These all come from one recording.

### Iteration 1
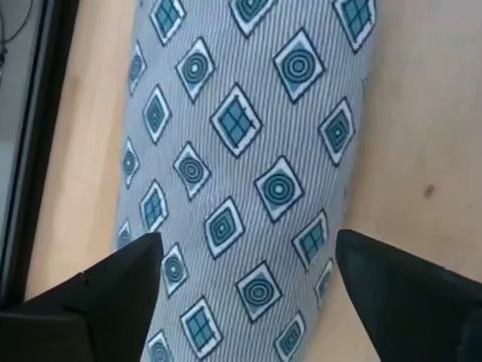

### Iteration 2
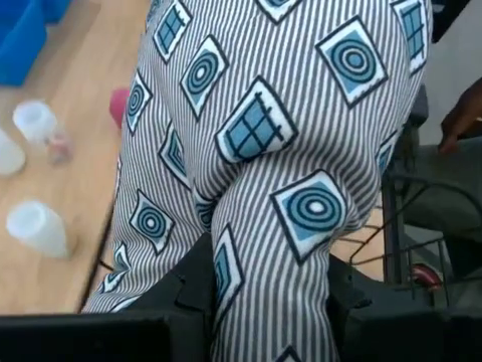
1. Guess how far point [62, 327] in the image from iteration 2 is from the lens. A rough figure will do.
0.03 metres

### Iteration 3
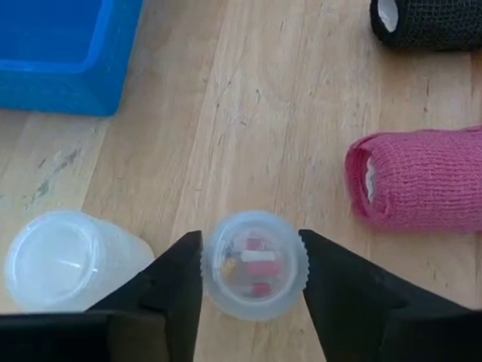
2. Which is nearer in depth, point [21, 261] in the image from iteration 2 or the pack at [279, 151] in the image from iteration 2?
The pack at [279, 151] in the image from iteration 2

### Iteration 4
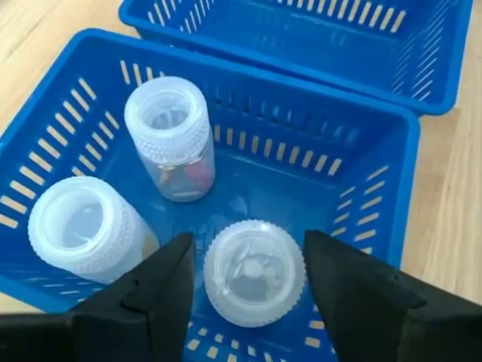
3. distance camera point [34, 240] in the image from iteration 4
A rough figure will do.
0.10 metres

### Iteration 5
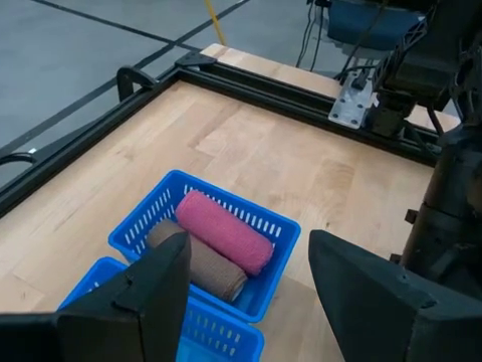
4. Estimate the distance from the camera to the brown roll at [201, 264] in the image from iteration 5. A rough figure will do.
0.30 metres
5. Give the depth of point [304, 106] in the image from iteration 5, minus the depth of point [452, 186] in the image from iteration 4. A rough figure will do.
0.38 metres
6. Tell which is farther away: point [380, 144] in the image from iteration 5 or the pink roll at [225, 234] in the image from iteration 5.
Point [380, 144] in the image from iteration 5
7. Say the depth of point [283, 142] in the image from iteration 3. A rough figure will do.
0.17 metres
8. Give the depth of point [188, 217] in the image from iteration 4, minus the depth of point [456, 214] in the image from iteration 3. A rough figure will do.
0.04 metres
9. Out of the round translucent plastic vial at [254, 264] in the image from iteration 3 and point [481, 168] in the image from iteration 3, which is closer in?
The round translucent plastic vial at [254, 264] in the image from iteration 3
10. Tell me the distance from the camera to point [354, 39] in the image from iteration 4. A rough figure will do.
0.22 metres
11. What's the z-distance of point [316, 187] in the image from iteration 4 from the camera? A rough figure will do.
0.18 metres
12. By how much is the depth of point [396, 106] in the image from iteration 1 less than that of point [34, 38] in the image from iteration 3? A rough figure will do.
0.03 metres
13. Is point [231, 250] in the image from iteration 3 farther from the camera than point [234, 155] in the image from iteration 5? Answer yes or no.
No
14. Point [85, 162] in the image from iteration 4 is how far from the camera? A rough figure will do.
0.17 metres
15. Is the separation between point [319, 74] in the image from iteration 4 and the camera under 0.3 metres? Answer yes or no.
Yes
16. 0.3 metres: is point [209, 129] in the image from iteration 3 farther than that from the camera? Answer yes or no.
No
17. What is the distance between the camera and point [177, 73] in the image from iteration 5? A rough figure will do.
0.59 metres
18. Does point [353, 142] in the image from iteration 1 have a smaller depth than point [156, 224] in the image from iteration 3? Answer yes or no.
Yes
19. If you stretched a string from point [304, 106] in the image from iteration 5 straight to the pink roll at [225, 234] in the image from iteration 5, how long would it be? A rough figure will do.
0.33 metres
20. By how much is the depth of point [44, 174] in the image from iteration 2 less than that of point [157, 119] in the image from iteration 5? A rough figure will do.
0.19 metres
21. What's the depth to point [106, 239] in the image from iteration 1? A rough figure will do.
0.24 metres
